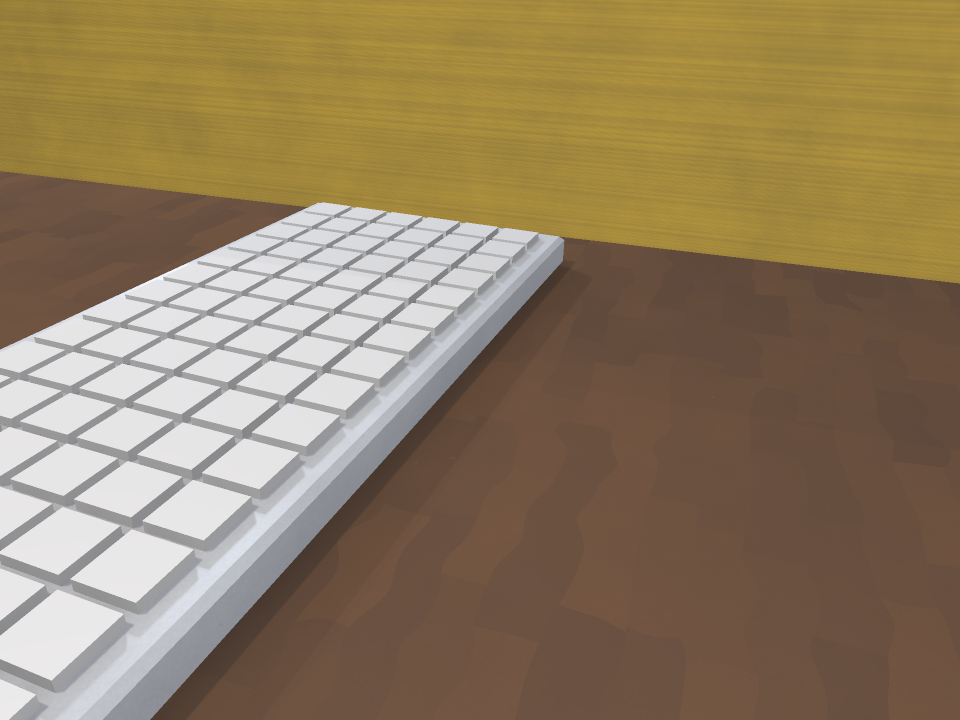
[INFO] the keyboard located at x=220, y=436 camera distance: 19.5 cm.
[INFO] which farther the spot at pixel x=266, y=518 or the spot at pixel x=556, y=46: The spot at pixel x=556, y=46.
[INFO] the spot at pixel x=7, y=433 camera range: 19.4 cm.
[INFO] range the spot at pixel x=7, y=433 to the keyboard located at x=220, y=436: 5.3 cm.
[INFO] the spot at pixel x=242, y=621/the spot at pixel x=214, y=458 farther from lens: The spot at pixel x=214, y=458.
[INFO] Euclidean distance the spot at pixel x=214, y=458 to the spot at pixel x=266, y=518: 2.7 cm.
